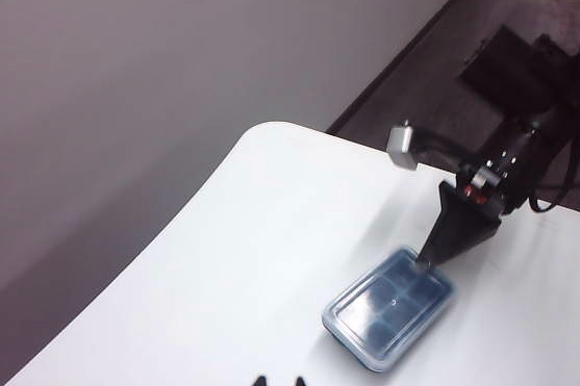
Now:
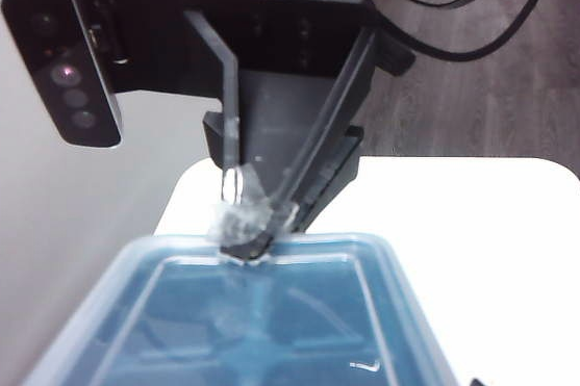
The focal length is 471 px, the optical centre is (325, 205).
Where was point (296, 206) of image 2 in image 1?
moved
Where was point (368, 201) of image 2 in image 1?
[415, 202]
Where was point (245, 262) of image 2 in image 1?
moved
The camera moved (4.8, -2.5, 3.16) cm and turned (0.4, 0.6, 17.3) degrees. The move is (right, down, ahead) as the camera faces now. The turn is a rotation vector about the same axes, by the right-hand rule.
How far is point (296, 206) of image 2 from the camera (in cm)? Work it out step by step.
Match in image 1: it moved, so can't triangulate
Depth by eye ≈ 14.4 cm
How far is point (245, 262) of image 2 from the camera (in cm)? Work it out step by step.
Match in image 1: it moved, so can't triangulate
Depth by eye ≈ 13.4 cm
